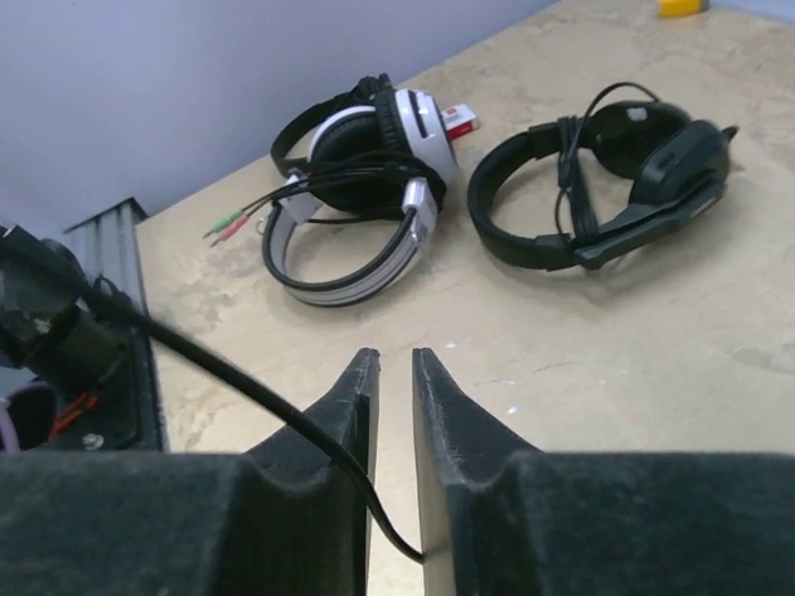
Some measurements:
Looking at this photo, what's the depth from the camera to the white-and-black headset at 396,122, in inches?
18.0 inches

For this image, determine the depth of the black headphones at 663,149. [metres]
0.370 metres

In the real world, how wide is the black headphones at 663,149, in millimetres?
176 millimetres

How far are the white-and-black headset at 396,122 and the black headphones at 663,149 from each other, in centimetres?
20.8 centimetres

